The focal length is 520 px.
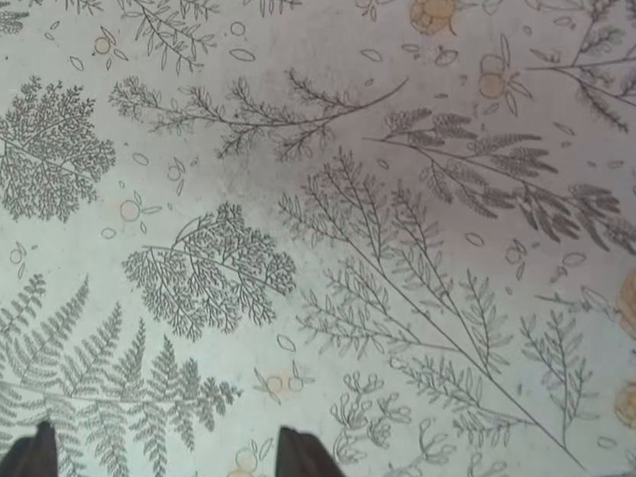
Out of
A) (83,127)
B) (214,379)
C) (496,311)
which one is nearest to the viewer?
(83,127)

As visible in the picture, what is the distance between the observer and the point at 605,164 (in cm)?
26.8

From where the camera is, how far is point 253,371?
0.243 meters

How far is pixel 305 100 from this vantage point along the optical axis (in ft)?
0.782

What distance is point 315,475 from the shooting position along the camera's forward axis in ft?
0.287

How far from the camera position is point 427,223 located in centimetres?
25.4

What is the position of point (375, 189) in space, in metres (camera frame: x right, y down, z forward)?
(0.022, -0.021, 0.248)

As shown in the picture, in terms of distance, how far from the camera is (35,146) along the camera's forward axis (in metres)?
0.212

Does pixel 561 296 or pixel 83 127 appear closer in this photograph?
pixel 83 127

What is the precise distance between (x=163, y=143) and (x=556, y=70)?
175 mm

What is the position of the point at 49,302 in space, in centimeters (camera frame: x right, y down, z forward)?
(-12.2, 2.9, 22.0)

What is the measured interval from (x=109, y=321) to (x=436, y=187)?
15.7cm

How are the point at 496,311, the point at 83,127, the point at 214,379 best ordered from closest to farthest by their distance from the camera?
1. the point at 83,127
2. the point at 214,379
3. the point at 496,311

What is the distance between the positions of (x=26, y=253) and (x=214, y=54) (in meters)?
0.123

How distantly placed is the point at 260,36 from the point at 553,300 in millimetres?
166

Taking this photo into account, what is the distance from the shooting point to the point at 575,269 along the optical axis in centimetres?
26.9

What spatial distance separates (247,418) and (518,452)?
0.380ft

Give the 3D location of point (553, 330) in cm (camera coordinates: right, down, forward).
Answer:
(9.4, 3.5, 26.9)

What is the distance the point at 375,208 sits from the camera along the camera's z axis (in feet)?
0.816

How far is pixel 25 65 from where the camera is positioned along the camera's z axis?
20.8cm

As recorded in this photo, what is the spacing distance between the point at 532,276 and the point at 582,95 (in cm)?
7.6

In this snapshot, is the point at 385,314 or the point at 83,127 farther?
the point at 385,314
